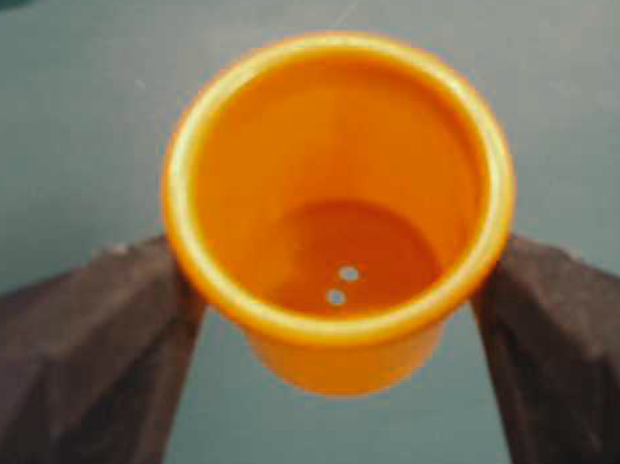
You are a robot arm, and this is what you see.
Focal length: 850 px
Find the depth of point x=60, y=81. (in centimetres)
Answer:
Roughly 32.4 centimetres.
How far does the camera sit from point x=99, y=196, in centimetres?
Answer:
Approximately 30.6 centimetres.
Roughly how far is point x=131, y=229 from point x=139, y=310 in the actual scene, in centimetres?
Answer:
I'd say 18.0 centimetres.
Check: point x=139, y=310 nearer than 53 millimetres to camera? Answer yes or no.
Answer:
no
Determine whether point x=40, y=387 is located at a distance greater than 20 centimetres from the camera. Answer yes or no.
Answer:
no
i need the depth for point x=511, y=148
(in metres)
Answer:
Somewhere near 0.310 metres.
